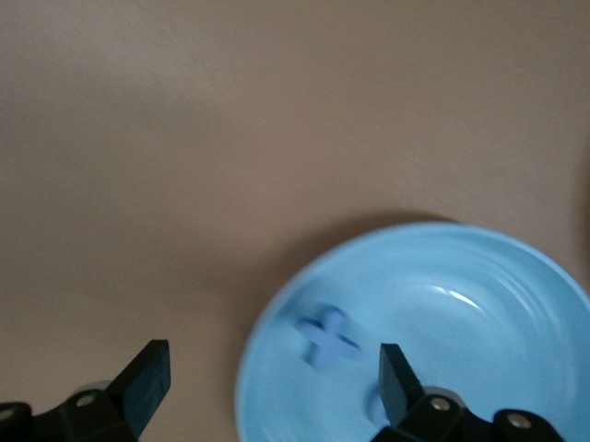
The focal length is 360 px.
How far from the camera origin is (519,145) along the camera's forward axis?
0.20 meters

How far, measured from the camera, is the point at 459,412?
101mm

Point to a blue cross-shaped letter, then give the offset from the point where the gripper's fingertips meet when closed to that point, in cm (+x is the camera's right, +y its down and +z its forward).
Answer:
(327, 336), offset (2.7, 0.1, 3.9)

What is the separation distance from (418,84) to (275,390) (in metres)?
0.19

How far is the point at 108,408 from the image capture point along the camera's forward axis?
3.93 inches

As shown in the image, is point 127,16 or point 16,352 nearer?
point 127,16

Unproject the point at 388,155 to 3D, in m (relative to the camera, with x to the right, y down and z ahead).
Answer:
(0.049, -0.038, 0.195)

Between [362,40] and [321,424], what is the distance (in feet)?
0.71

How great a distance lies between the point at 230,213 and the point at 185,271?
0.139ft

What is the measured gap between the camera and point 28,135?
0.19 m

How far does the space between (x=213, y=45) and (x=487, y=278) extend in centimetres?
19.2

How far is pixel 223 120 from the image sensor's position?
0.623ft

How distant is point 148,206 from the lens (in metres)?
0.20

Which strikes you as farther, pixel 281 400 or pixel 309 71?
pixel 281 400

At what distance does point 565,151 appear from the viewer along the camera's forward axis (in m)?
0.20

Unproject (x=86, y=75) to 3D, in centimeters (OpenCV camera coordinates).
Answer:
(-11.0, -7.7, 18.4)

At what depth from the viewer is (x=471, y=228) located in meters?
0.18
